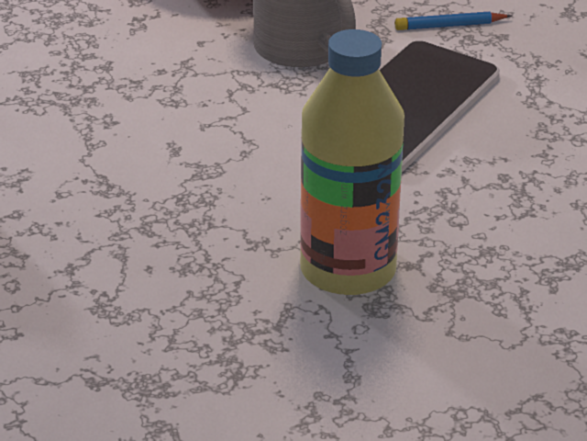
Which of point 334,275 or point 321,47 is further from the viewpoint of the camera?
point 321,47

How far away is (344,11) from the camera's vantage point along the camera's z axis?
122.8cm

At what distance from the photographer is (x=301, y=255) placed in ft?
3.569

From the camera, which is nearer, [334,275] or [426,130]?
[334,275]

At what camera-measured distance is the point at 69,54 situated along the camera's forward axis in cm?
129.5

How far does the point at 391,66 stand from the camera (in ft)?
4.163

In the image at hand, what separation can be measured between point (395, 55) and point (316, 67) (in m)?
0.057

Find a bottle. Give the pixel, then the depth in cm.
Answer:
(350, 171), 102.1 cm

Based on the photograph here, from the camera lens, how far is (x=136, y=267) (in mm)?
1095

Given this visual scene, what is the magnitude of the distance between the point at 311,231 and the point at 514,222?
5.89 inches

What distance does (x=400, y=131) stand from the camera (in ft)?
3.365

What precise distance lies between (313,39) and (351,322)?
0.944 feet

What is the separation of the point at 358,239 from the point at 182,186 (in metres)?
0.162

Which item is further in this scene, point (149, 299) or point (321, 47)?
point (321, 47)

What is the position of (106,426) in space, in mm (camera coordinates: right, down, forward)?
(-103, 113, 982)

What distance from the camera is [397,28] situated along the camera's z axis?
1.320 m

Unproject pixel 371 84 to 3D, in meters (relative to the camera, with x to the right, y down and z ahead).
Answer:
(0.044, -0.076, 1.008)

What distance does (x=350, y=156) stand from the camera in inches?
39.96
